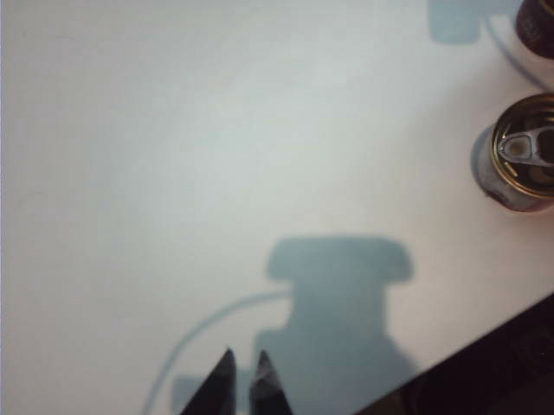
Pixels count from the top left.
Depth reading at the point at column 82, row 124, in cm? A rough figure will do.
The estimated depth of the point at column 82, row 124 from the camera is 32 centimetres.
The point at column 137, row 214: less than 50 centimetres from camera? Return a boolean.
True
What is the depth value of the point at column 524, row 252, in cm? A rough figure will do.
The point at column 524, row 252 sits 22 centimetres from the camera.
